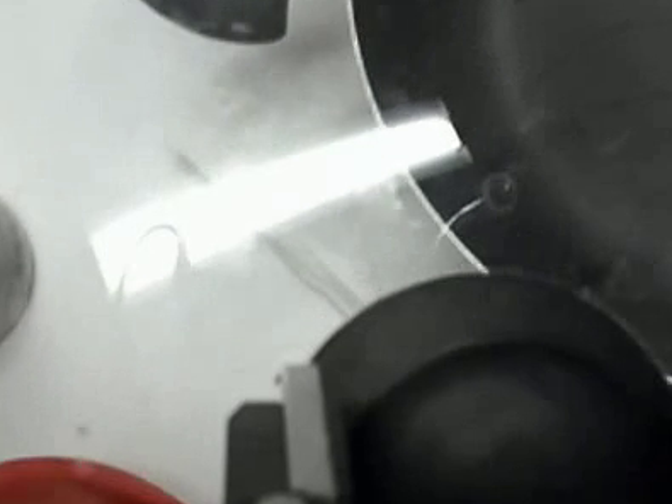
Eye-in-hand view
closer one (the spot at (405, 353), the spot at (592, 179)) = the spot at (405, 353)
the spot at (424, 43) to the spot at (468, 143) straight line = 0.02m
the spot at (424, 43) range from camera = 0.24m
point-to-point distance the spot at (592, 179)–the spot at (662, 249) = 0.02m
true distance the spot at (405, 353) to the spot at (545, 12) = 0.09m
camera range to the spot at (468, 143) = 0.24m
